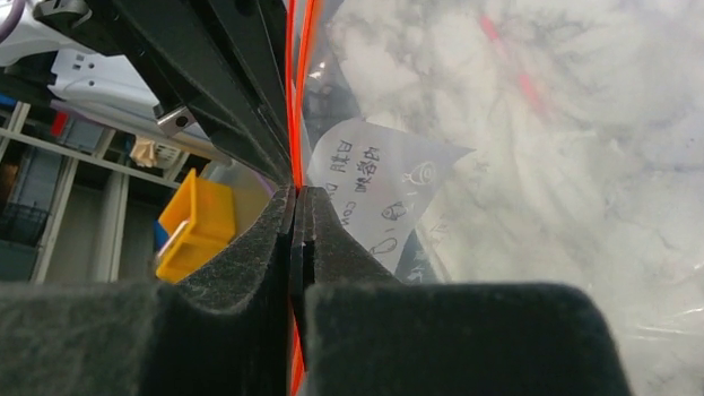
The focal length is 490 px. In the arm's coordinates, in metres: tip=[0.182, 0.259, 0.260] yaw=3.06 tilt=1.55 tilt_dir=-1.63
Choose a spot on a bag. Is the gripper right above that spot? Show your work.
Bag: at (545, 35)
Spot straight below the gripper: (671, 328)
Error right in the picture ≈ 0.004 m
Error up in the picture ≈ 0.235 m
Picture right, in the arm's axes = (cos(yaw), sin(yaw)) = (cos(3.06), sin(3.06)) = (-0.997, 0.082)
Picture up, in the arm's axes = (-sin(yaw), cos(yaw)) = (-0.082, -0.997)
Move = error right × picture right + error up × picture up = 0.004 × (-0.997, 0.082) + 0.235 × (-0.082, -0.997) = (-0.023, -0.234) m
Target = tip + move = (0.182, 0.259) + (-0.023, -0.234) = (0.159, 0.025) m
Length of the move = √((-0.023)² + (-0.234)²) = 0.235 m
Lined up (within 0.02 m)? 0.235 ≥ 0.02, so no
